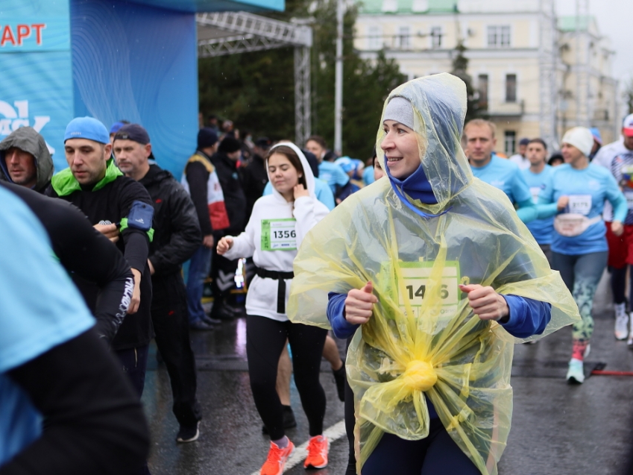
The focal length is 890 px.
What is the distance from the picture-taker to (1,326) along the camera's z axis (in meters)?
1.22

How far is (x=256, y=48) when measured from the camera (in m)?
20.5

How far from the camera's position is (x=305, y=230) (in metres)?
5.22

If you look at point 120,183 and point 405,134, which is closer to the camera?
point 405,134

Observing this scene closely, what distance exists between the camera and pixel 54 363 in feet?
4.15

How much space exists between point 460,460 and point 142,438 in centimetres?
186

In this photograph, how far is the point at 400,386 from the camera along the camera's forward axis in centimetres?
300

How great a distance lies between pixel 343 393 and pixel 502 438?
3210 millimetres

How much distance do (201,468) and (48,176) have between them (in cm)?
204

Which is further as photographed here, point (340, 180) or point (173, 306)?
point (340, 180)

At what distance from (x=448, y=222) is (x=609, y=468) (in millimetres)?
2899

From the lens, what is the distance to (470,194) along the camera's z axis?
321cm

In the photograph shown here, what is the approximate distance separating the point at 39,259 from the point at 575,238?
691cm

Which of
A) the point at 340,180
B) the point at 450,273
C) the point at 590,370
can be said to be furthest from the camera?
the point at 340,180

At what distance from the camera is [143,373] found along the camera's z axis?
4277 millimetres

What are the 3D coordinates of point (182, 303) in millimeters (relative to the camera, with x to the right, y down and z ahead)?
(-847, 419, 5617)

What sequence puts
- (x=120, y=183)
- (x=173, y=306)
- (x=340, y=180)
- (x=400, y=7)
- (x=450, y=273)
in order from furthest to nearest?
1. (x=400, y=7)
2. (x=340, y=180)
3. (x=173, y=306)
4. (x=120, y=183)
5. (x=450, y=273)

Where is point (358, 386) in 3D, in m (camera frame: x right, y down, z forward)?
(0.15, 0.53, 3.18)

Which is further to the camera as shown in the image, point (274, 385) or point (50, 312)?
point (274, 385)

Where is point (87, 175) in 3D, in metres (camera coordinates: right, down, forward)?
(-1.09, -0.30, 4.26)

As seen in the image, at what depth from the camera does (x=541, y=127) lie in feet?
145

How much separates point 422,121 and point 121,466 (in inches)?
82.9

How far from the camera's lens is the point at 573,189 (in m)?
7.82
